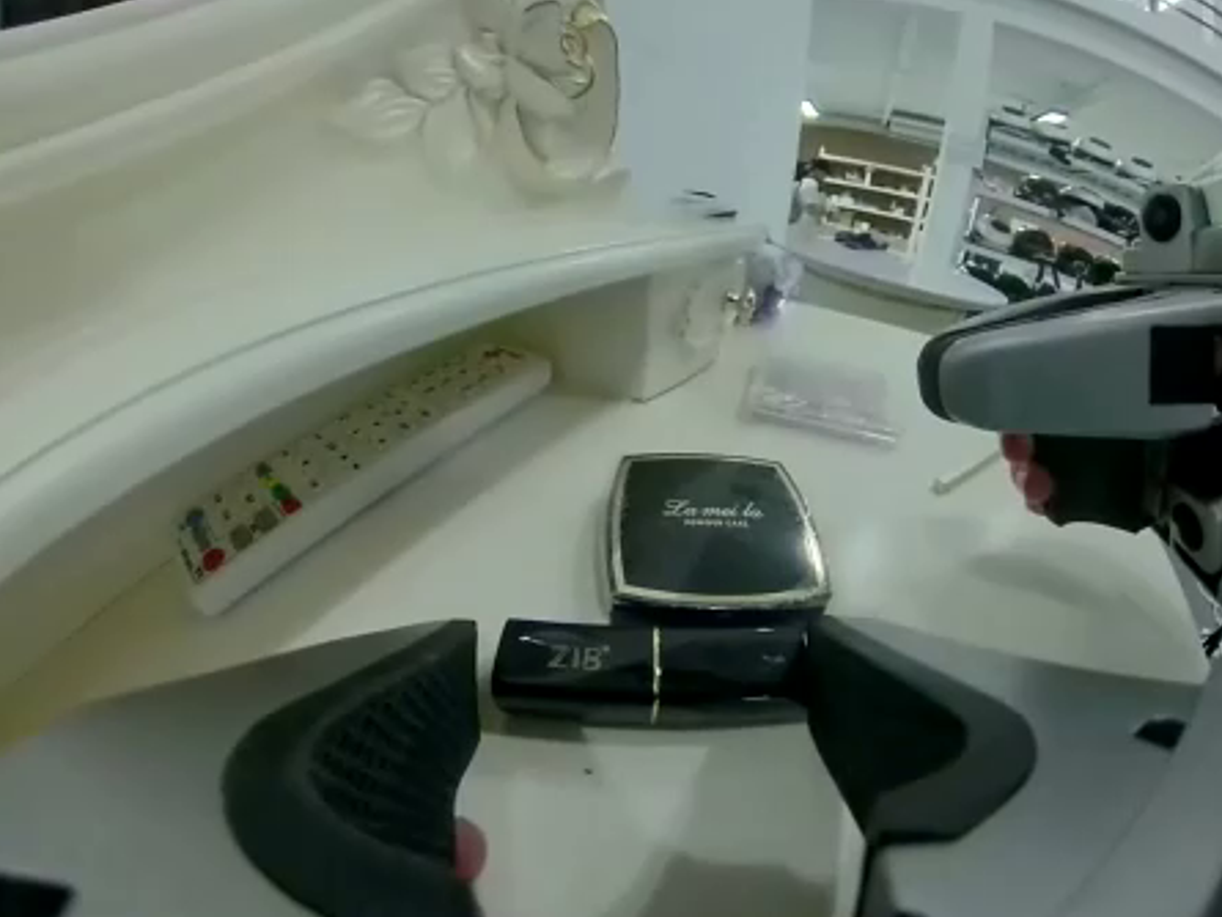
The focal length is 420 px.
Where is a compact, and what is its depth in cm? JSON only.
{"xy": [718, 534], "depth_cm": 12.5}
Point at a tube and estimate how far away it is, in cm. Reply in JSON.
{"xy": [649, 665], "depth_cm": 9.6}
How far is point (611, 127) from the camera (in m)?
0.28
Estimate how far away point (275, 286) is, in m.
0.12
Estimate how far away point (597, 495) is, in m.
0.16
